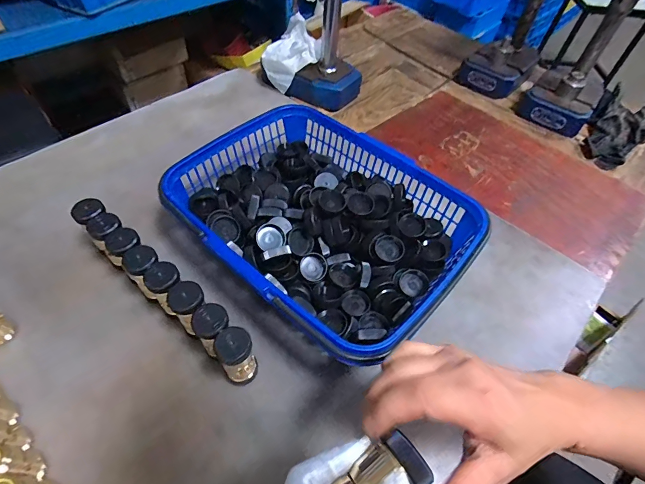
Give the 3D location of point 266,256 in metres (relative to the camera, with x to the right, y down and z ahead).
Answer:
(-0.062, 0.016, 0.398)

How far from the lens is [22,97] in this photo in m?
1.258

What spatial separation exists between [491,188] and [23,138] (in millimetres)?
1581

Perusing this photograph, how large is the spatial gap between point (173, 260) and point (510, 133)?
64.4cm

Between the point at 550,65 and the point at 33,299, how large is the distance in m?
2.212

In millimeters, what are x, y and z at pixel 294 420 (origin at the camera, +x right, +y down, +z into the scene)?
(-28, 180, 366)

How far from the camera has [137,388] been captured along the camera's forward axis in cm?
38.4

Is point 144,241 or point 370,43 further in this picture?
point 370,43

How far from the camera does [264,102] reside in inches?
27.89

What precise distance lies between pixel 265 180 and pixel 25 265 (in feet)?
1.083

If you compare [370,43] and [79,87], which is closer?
[370,43]

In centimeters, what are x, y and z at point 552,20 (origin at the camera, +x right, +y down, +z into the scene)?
(110.4, -106.5, 173.7)

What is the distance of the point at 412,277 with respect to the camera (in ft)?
1.434

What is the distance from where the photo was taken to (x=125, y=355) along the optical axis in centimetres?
40.5

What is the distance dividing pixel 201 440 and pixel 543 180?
632mm

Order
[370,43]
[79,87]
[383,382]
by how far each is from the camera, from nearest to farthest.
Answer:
[383,382] < [370,43] < [79,87]

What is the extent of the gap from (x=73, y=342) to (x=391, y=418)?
1.260ft

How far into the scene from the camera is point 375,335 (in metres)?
0.370

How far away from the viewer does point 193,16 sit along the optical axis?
1496mm

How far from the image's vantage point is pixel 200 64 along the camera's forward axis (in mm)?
1616

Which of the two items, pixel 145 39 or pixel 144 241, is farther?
pixel 145 39

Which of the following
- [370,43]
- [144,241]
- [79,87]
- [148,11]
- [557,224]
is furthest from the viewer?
[79,87]

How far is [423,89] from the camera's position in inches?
31.18
